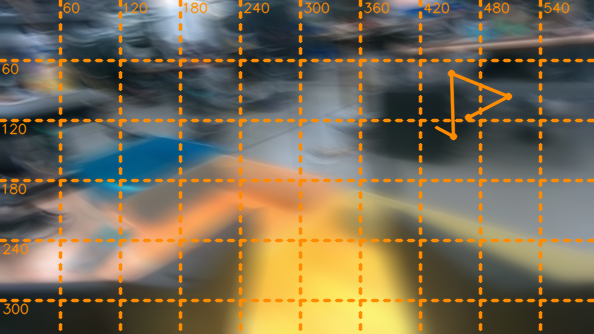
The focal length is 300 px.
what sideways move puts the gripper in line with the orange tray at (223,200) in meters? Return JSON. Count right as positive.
{"right_m": -0.126}

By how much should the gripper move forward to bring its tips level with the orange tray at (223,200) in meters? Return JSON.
{"result_m": 0.345}

